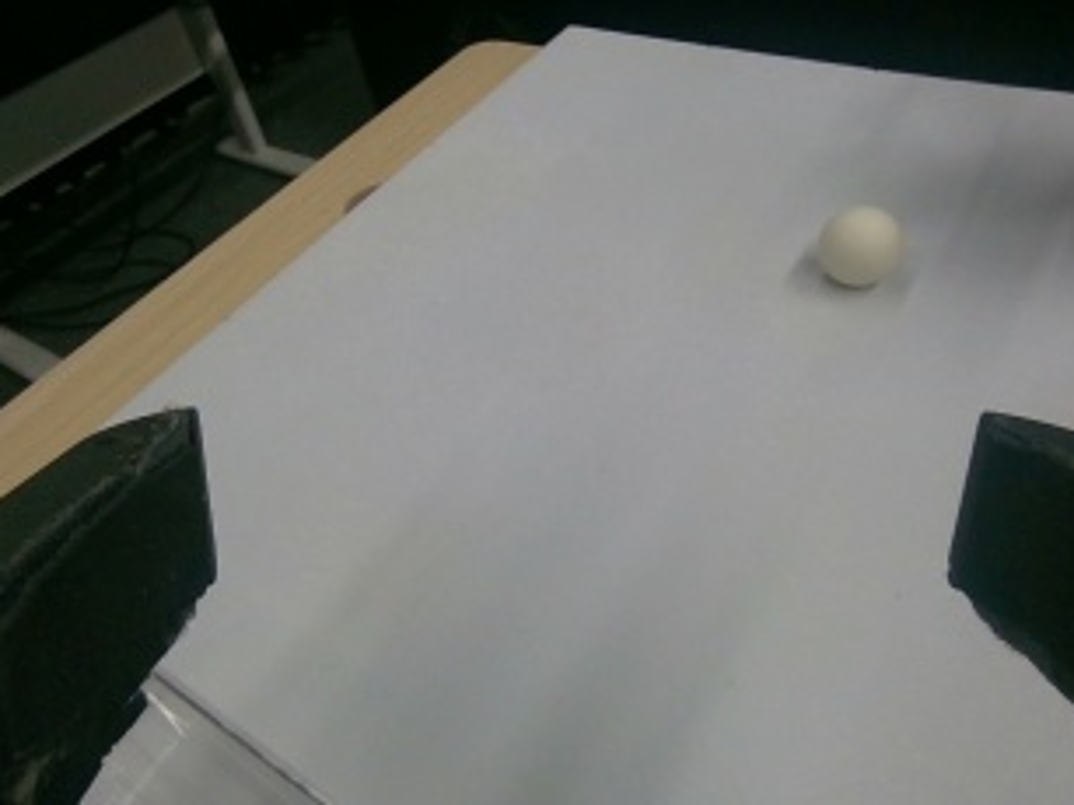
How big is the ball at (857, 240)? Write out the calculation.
Actual span ~ 4.0 cm
Endpoints: (857, 208), (857, 288)
Span in pixels = 288 - 208 = 80 px
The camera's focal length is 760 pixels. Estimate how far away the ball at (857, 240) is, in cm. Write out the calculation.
Depth = focal length * actual span / span in pixels = 760 * 4.0 / 80 = 38.0 cm
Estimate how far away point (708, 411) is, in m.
0.357
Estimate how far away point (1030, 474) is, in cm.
7.1
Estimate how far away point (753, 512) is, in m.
0.318
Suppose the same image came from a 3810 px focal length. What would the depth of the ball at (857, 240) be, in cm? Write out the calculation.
Depth = focal length * actual span / span in pixels = 3810 * 4.0 / 80 = 190.5 cm
